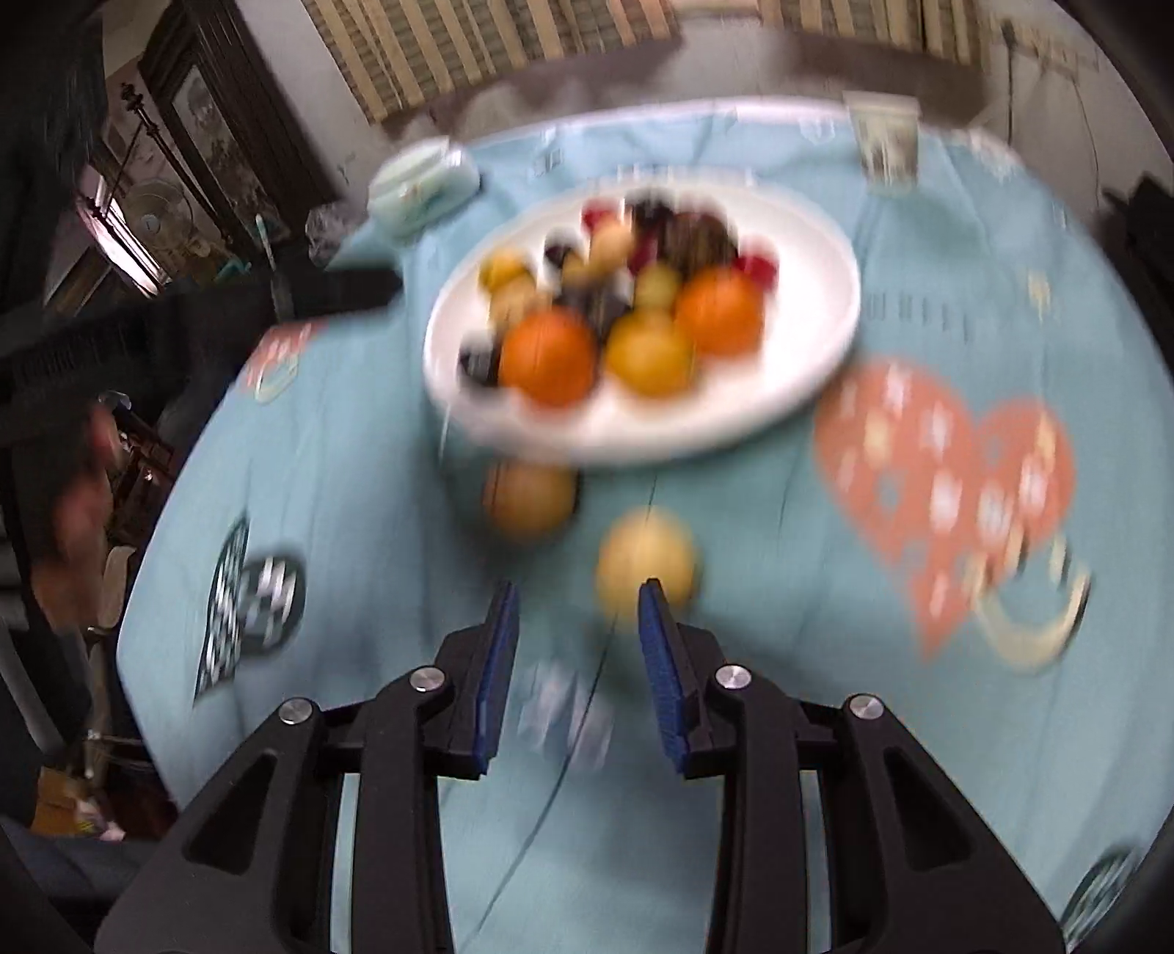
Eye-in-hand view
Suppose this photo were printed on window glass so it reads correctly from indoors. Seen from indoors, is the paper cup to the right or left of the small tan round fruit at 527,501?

Right

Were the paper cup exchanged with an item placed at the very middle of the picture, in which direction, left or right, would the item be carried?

Right

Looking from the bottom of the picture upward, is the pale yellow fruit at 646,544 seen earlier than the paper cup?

Yes

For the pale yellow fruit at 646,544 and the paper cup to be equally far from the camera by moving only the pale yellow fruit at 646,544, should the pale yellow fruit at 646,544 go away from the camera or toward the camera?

Away from the camera

